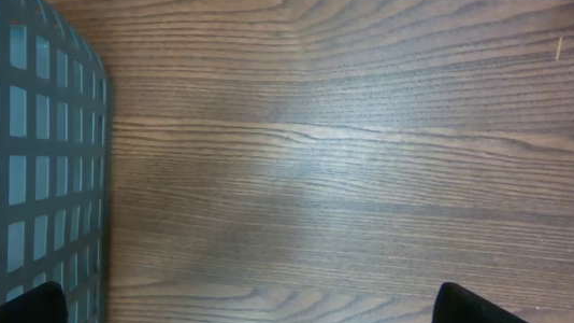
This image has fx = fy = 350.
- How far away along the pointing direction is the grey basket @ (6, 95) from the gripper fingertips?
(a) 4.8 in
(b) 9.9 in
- (a)
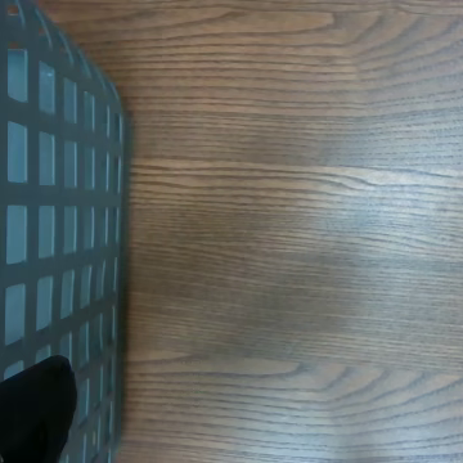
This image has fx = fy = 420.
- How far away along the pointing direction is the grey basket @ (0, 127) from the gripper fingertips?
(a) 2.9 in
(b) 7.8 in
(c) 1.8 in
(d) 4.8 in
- (d)
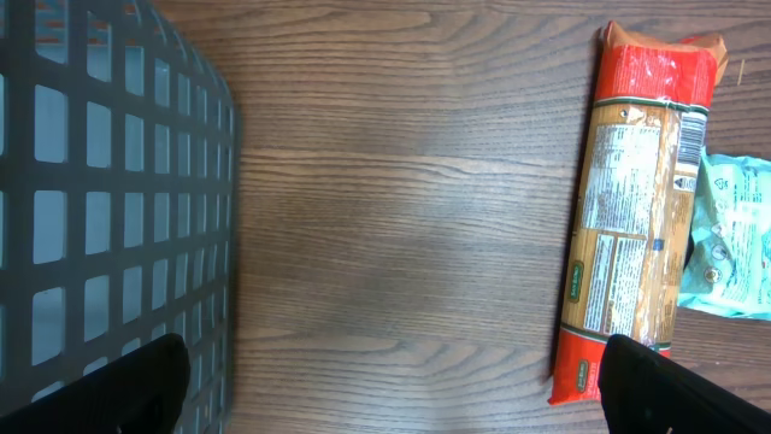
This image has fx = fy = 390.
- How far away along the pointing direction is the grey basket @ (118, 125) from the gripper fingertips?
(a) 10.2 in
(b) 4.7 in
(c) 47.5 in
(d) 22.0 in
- (b)
